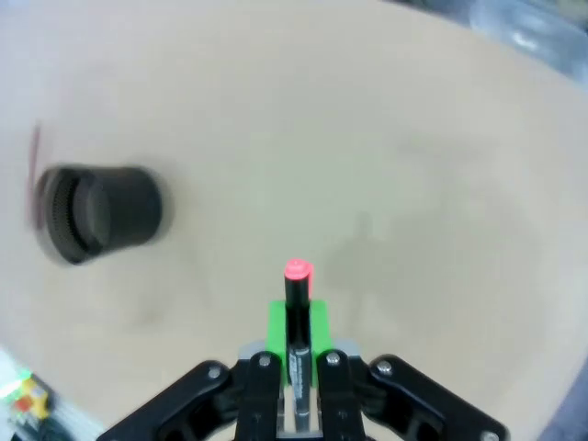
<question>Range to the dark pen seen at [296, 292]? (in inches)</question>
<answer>5.0</answer>
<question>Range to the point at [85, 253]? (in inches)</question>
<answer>9.5</answer>
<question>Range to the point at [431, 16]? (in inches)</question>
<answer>9.5</answer>
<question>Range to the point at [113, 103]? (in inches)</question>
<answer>11.9</answer>
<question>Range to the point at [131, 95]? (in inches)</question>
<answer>11.7</answer>
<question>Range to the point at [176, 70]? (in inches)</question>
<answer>11.3</answer>
